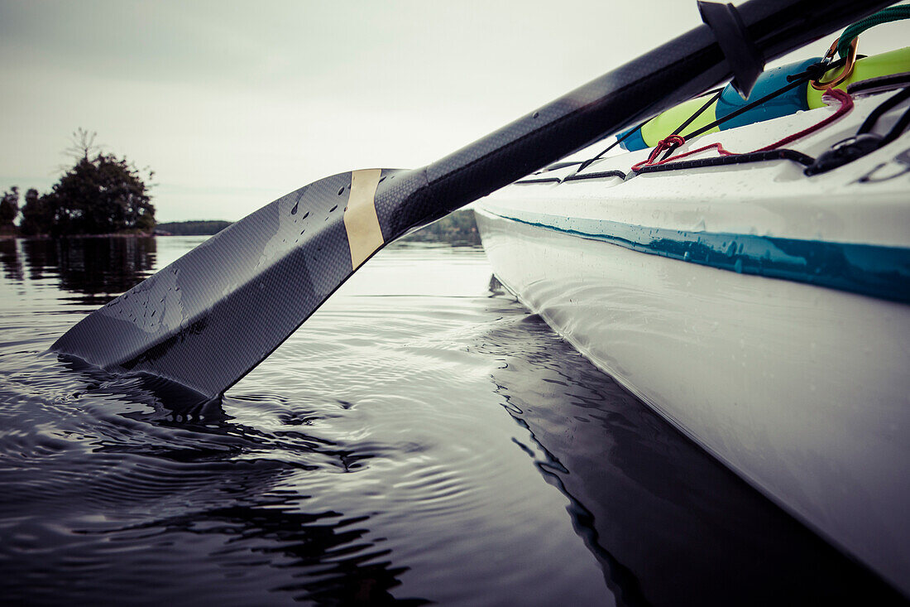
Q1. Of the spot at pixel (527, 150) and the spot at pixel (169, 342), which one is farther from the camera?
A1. spot at pixel (169, 342)

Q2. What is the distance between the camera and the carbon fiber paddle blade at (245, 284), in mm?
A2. 612

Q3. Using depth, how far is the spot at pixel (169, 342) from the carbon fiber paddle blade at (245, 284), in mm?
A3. 116

